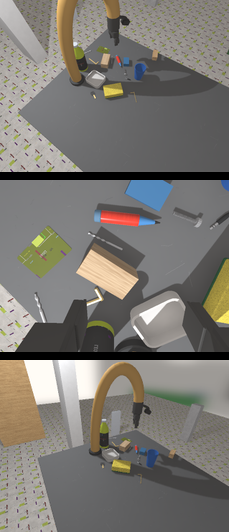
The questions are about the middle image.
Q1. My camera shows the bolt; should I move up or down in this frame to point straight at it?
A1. up

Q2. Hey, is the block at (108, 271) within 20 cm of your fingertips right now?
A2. yes

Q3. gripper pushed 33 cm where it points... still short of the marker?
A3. no

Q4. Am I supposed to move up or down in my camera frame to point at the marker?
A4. up

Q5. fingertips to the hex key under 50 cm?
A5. yes

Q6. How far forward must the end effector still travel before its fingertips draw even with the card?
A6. 19.1 cm

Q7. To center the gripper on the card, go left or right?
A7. left

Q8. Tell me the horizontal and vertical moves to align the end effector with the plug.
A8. 14.7 cm right, 3.3 cm up

